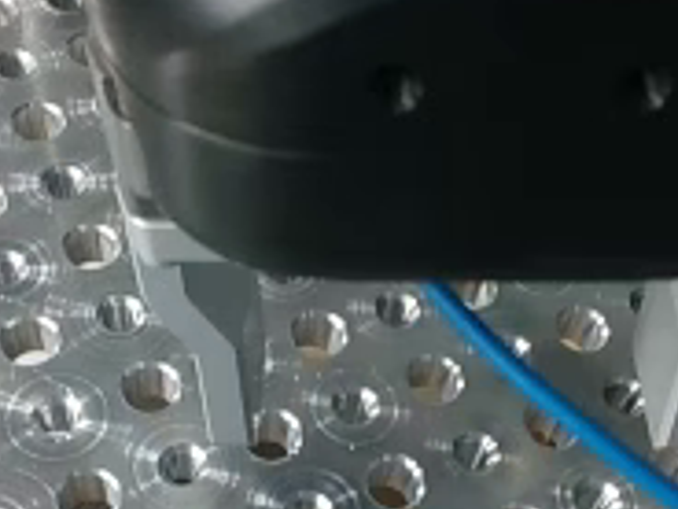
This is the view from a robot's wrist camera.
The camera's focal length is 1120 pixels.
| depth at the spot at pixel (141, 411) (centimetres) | 17.4 |
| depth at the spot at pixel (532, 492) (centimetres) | 16.9 |
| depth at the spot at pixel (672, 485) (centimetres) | 16.7 |
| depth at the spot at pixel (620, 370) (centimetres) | 18.4 |
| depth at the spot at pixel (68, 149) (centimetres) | 19.8 |
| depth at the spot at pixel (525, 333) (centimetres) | 18.6 |
